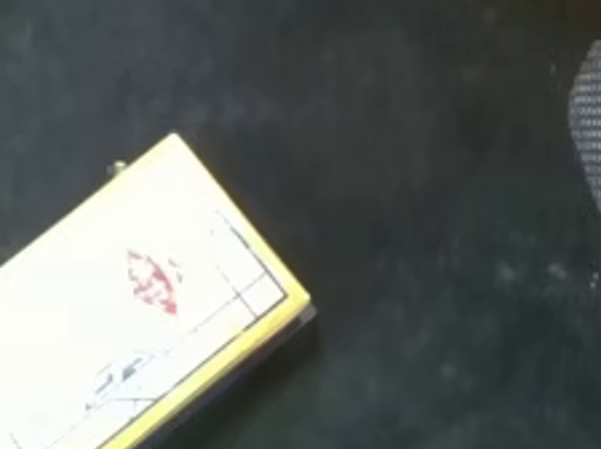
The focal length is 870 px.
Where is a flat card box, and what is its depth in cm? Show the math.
Location: (110, 330)
Edges: (25, 250), (165, 425)
Span in pixels = sqrt((165 - 25)**2 + (425 - 250)**2) = 224 px
True span ~ 6.2 cm
Depth = focal length * true span / span in pixels = 870 * 6.2 / 224 = 24.1 cm
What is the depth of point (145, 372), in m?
0.22
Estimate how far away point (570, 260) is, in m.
0.23
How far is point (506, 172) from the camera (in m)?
0.24
